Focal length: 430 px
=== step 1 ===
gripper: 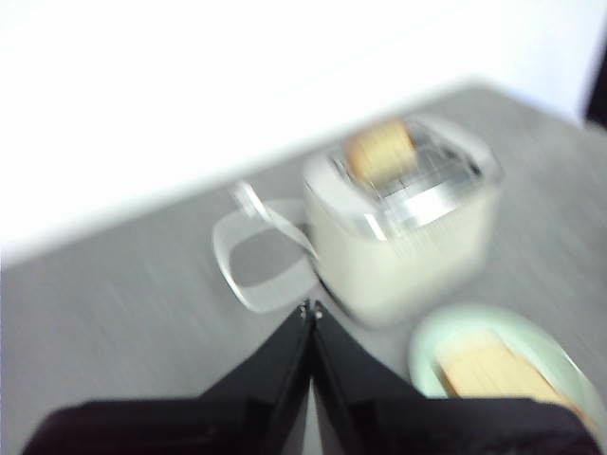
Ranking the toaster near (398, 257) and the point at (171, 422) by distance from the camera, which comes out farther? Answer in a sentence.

That's the toaster near (398, 257).

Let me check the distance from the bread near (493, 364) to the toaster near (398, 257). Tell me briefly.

About 6.9 inches, straight-line.

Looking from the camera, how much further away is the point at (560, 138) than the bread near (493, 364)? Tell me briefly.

Estimated 15.6 inches.

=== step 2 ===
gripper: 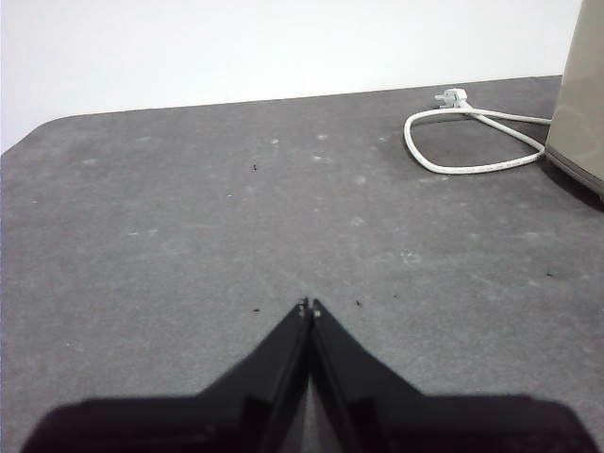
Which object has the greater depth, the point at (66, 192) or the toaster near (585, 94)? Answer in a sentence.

The point at (66, 192) lies farther out.

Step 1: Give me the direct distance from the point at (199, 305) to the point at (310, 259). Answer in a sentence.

My estimate is 7.5 inches.

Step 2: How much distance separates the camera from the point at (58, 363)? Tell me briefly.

10.9 inches, roughly.

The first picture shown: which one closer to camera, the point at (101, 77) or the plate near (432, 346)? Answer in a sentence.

The plate near (432, 346) is closer to the camera.

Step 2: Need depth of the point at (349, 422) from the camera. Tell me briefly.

Close to 2.8 inches.

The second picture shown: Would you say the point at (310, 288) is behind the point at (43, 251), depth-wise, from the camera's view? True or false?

False.

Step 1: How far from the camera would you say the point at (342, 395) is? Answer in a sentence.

It's 3.1 inches away.

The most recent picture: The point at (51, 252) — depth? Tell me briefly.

Around 15.0 inches.

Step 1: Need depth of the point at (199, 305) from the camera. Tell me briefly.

Around 25.8 inches.

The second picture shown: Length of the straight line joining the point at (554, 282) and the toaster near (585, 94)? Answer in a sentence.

I get 7.5 inches.

